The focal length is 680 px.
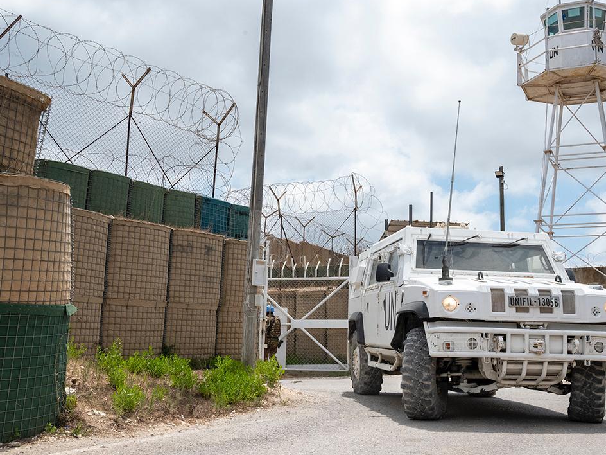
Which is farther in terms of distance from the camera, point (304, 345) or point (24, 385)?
point (304, 345)

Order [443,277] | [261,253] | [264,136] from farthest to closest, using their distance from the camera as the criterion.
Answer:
1. [261,253]
2. [264,136]
3. [443,277]

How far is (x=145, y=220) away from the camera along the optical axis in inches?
394

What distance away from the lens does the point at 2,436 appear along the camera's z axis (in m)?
5.36

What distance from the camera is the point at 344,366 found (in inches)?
607

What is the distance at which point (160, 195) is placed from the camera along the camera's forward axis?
10.5 m

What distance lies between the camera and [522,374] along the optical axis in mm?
6745

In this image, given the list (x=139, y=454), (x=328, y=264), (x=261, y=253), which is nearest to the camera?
(x=139, y=454)

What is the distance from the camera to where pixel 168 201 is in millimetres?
10639

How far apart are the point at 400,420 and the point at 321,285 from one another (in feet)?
30.6

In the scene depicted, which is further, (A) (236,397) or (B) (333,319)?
(B) (333,319)

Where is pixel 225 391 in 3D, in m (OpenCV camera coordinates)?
(-0.90, 1.88, 7.86)

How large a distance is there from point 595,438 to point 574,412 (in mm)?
1105

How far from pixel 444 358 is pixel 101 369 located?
3662 mm

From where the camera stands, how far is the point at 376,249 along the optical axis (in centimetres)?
987

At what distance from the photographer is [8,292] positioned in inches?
214

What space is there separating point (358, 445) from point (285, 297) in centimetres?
1098

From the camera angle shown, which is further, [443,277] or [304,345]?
[304,345]

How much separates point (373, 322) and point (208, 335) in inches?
113

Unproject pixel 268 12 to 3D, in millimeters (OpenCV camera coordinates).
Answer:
(-531, -3277, 10396)

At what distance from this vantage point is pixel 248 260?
9724mm

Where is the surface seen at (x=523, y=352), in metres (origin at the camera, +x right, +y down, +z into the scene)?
(2.20, 1.25, 6.67)

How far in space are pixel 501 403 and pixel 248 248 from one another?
420cm
